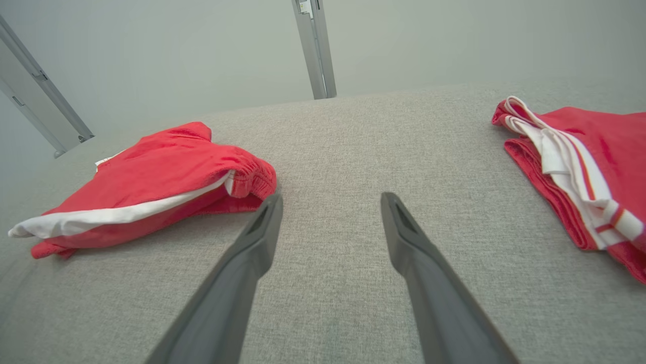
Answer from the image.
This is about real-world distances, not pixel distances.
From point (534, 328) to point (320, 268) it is 126 millimetres.
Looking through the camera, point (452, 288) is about 66 millimetres away.
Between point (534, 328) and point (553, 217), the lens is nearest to point (534, 328).
